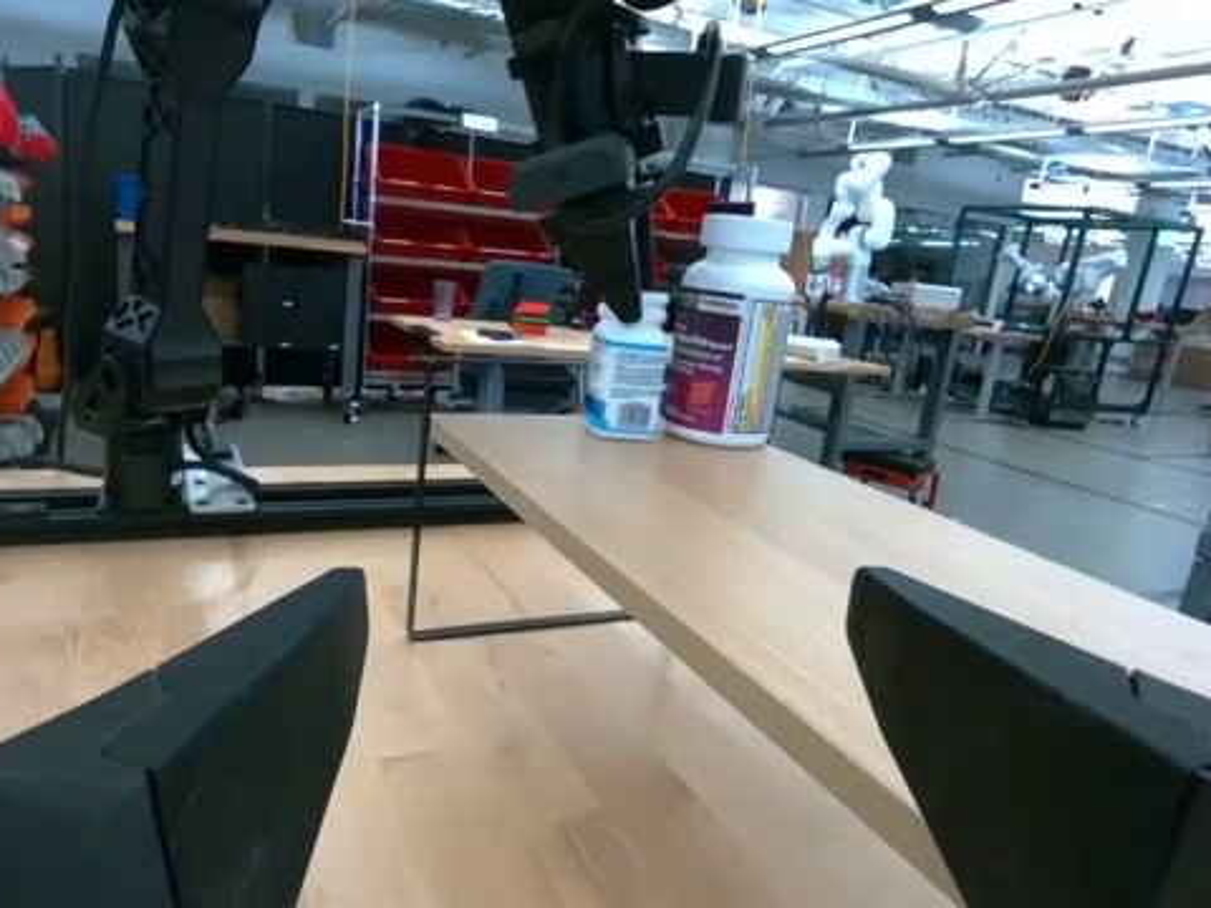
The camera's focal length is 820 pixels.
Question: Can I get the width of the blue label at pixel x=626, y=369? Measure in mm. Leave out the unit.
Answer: 44

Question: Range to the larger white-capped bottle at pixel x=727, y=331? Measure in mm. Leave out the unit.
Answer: 460

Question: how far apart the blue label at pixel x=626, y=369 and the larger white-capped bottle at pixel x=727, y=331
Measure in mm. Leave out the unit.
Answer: 63

